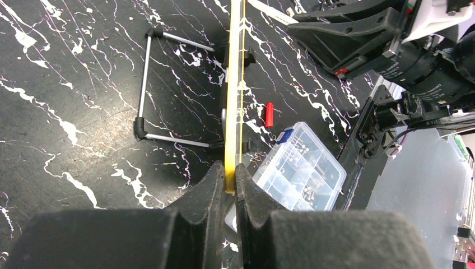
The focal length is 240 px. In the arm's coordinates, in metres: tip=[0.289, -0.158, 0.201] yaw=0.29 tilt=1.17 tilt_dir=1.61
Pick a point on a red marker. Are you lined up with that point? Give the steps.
Red marker: at (269, 107)
Where the gripper would land if lowered vertically: (156, 179)
Error right in the picture ≈ 0.175 m
Error up in the picture ≈ 0.124 m
Picture right, in the arm's axes = (cos(yaw), sin(yaw)) = (cos(0.29), sin(0.29)) = (0.958, 0.286)
Picture up, in the arm's axes = (-sin(yaw), cos(yaw)) = (-0.286, 0.958)
Move = error right × picture right + error up × picture up = 0.175 × (0.958, 0.286) + 0.124 × (-0.286, 0.958) = (0.132, 0.169) m
Goal = tip + move = (0.289, -0.158) + (0.132, 0.169) = (0.421, 0.011) m
Distance to move = √(0.132² + 0.169²) = 0.214 m
Lined up (within 0.02 m)? 0.214 ≥ 0.02, so no
